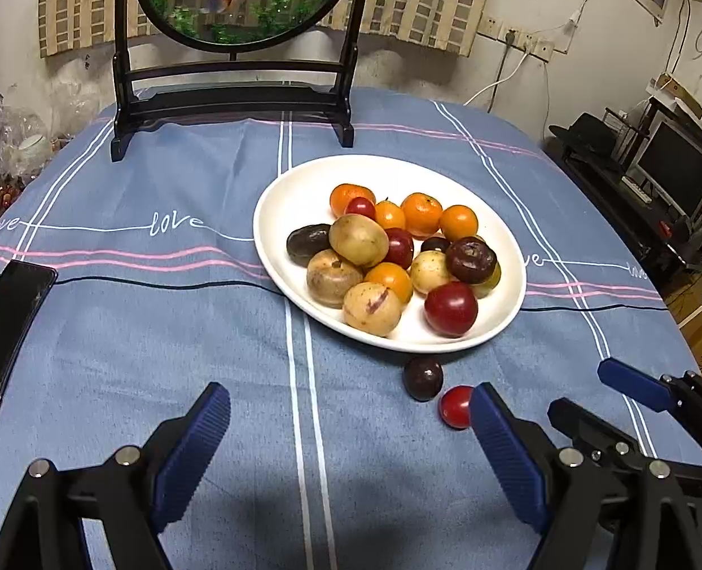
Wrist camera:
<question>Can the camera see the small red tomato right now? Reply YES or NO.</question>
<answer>YES</answer>
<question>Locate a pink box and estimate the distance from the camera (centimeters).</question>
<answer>Not visible</answer>
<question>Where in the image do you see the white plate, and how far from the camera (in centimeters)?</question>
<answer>x=303, y=199, 34 cm</answer>
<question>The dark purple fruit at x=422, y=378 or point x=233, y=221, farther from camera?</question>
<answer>Point x=233, y=221</answer>
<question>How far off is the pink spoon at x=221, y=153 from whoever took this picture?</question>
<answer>Can't see any pink spoon</answer>
